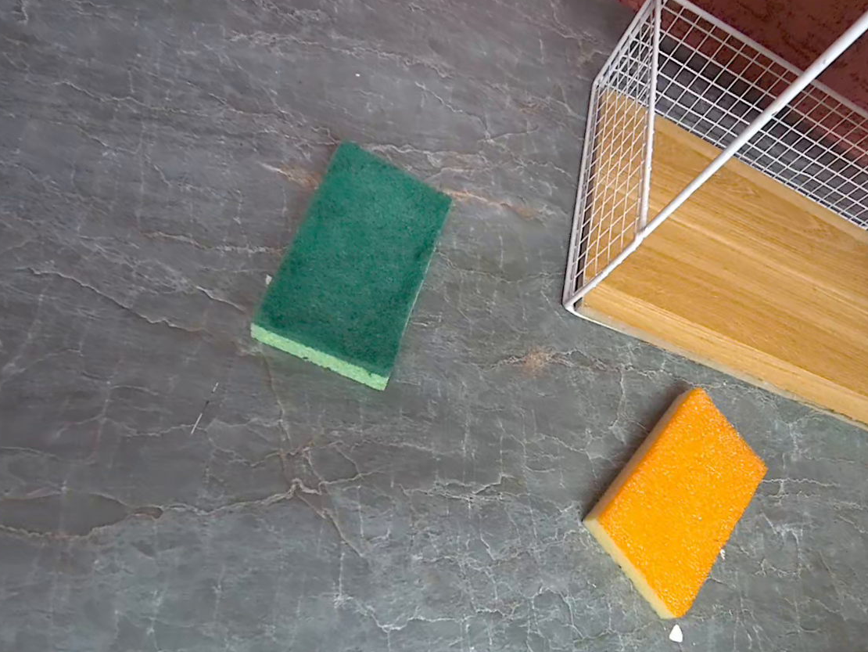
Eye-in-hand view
The physical width of the orange sponge located at <676, 502> comes out to 8 centimeters.
The 3D distance between the orange sponge located at <676, 502> and the dark green sponge located at <356, 265> comes to 22 centimeters.
Physically, the dark green sponge located at <356, 265> is about 12 centimeters in length.
Side to side, the width of the dark green sponge located at <356, 265> is about 7 centimeters.
